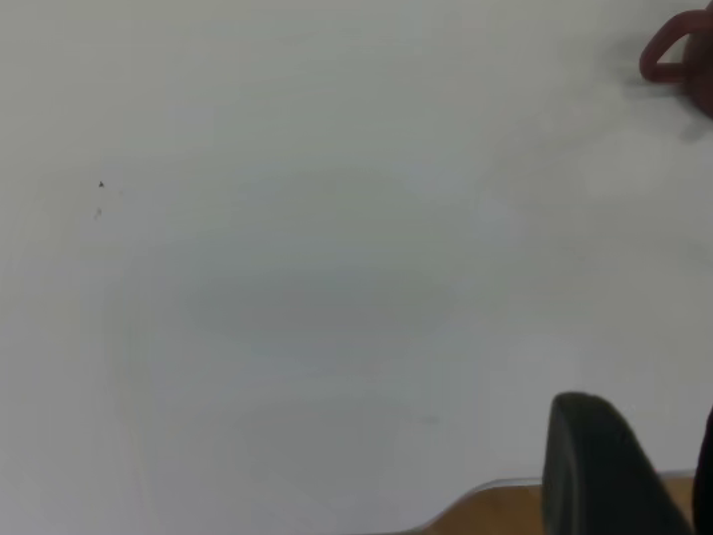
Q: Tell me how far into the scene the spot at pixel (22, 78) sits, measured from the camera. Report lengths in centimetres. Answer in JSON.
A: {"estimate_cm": 59.8}
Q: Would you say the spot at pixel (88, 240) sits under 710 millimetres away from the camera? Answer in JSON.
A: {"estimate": true}
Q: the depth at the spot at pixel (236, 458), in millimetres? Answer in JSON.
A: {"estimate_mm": 480}
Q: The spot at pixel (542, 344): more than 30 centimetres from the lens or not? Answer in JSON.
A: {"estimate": true}
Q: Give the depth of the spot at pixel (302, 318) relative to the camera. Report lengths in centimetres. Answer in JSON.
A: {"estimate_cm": 51.8}
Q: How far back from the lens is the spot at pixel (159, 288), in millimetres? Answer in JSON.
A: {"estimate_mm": 526}
